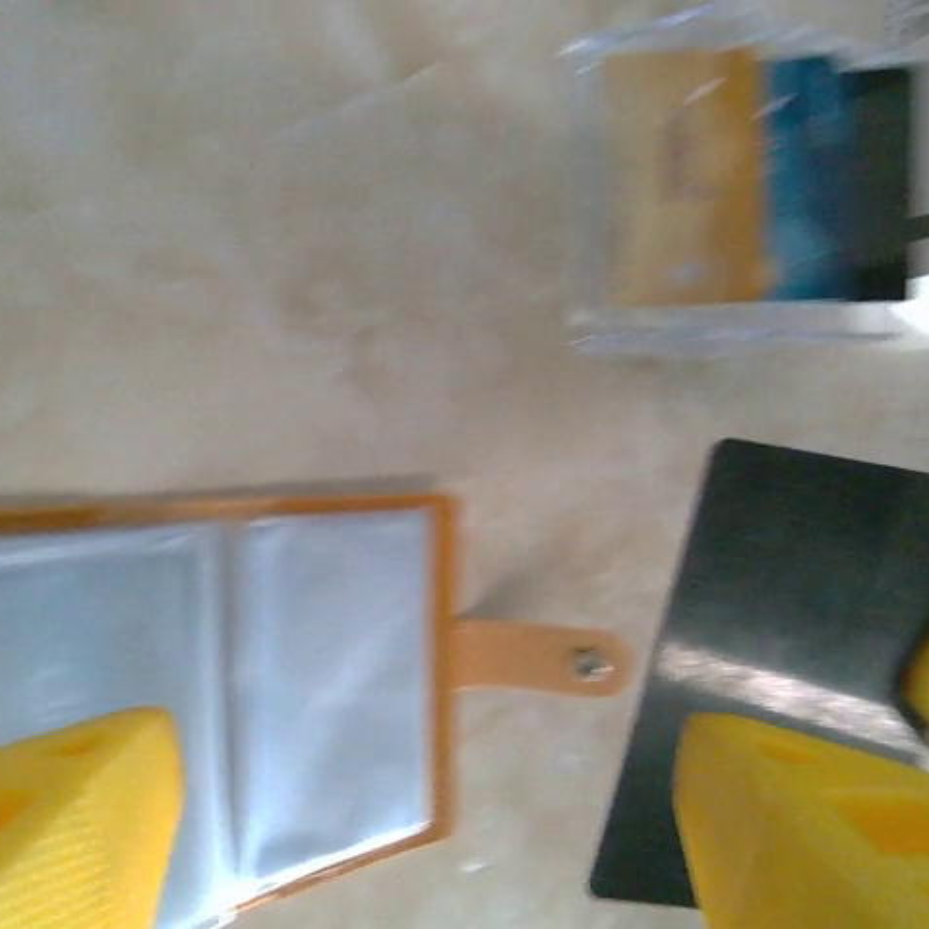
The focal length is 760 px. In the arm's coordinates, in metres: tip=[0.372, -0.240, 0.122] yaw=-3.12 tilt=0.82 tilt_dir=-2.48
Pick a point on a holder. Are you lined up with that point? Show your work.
Holder: at (146, 659)
Spot straight below the gripper: (142, 625)
Offset right in the image: about 0.001 m
Offset up in the image: about -0.007 m
Image right, in the arm's axes = (cos(yaw), sin(yaw)) = (cos(-3.12), sin(-3.12)) = (-1.000, -0.022)
Image up, in the arm's axes = (-sin(yaw), cos(yaw)) = (0.022, -1.000)
Move = offset right * image right + offset up * image up = 0.001 * (-1.000, -0.022) + (-0.007) * (0.022, -1.000) = (-0.001, 0.007) m
Target = tip + move = (0.372, -0.240) + (-0.001, 0.007) = (0.371, -0.233) m
Distance to move = sqrt((-0.001)^2 + 0.007^2) = 0.007 m
Lined up (within 0.02 m)? 0.007 < 0.02, so yes
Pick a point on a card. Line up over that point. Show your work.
Card: at (804, 620)
Spot straight below the gripper: (142, 625)
Offset right in the image: about 0.070 m
Offset up in the image: about 0.009 m
Image right, in the arm's axes = (cos(yaw), sin(yaw)) = (cos(-3.12), sin(-3.12)) = (-1.000, -0.022)
Image up, in the arm's axes = (-sin(yaw), cos(yaw)) = (0.022, -1.000)
Move = offset right * image right + offset up * image up = 0.070 * (-1.000, -0.022) + 0.009 * (0.022, -1.000) = (-0.070, -0.011) m
Target = tip + move = (0.372, -0.240) + (-0.070, -0.011) = (0.302, -0.251) m
Distance to move = sqrt((-0.070)^2 + (-0.011)^2) = 0.071 m
Already lined up (within 0.02 m)? 0.071 >= 0.02, so no
